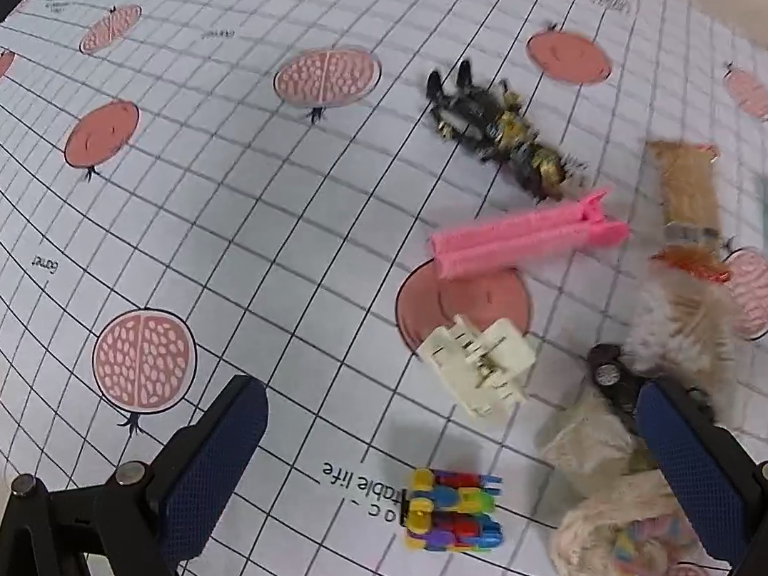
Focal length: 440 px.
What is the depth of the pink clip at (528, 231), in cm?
23.0
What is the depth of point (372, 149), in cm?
25.2
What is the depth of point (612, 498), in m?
0.161
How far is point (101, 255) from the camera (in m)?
0.207
